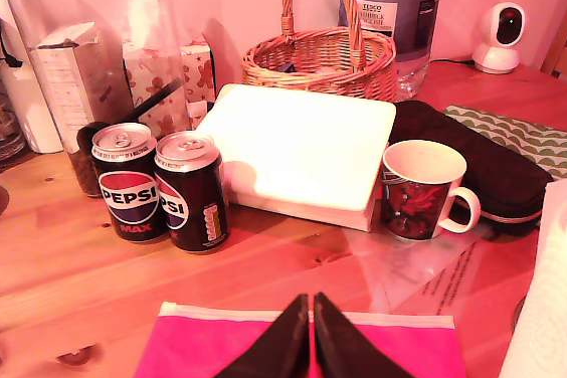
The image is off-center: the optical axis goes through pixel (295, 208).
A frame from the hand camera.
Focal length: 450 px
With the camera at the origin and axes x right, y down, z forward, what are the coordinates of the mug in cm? [13.3, -3.7, 47.1]
